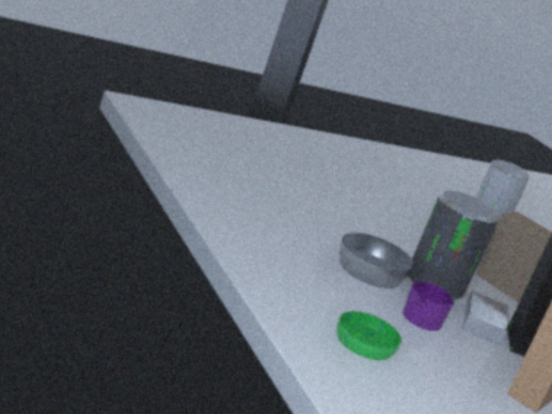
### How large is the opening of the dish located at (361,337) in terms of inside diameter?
6 centimeters.

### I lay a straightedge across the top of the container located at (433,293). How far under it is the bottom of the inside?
3 centimeters.

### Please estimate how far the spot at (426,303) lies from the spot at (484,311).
9 centimeters.

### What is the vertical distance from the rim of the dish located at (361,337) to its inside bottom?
1 centimeter.

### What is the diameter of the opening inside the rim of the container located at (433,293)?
4 centimeters.

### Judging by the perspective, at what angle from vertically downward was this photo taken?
69°.

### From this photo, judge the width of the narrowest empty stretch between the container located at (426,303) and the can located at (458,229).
4 centimeters.

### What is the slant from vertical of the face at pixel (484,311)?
90°.

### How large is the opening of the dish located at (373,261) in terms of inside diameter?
9 centimeters.

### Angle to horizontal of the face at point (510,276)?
90°.

